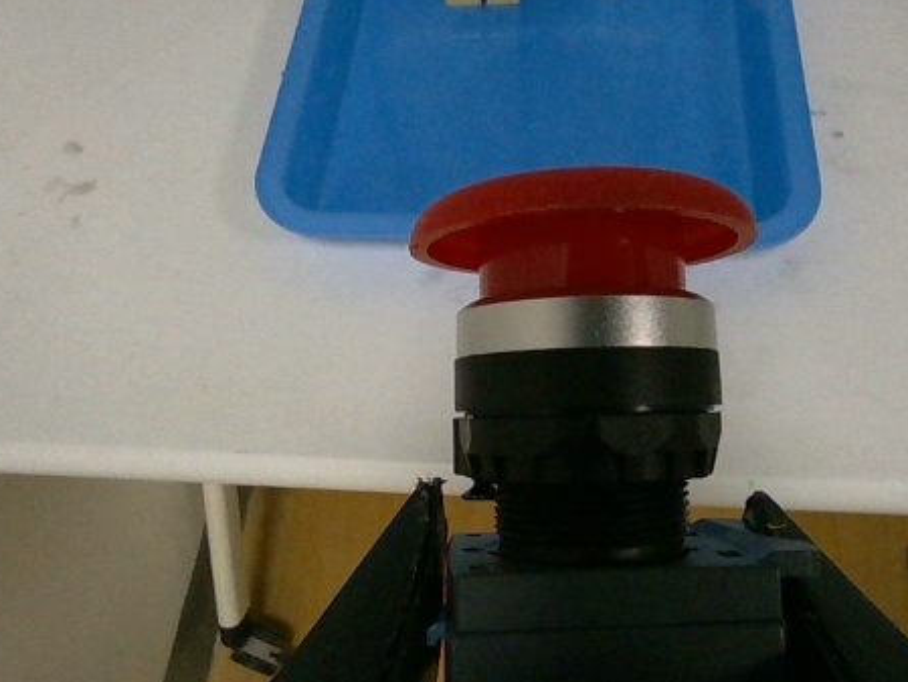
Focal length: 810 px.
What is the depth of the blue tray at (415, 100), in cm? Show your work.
True size ≈ 26.4 cm
Opposite edges: (298, 26), (795, 34)
Size in pixels = √((795 − 298)² + (34 − 26)²) = 497 px
Distance = focal length × true size / size in pixels = 810 × 26.4 / 497 = 43.0 cm
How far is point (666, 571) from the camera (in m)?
0.08
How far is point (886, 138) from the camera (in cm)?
42.8
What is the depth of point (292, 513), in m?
1.05
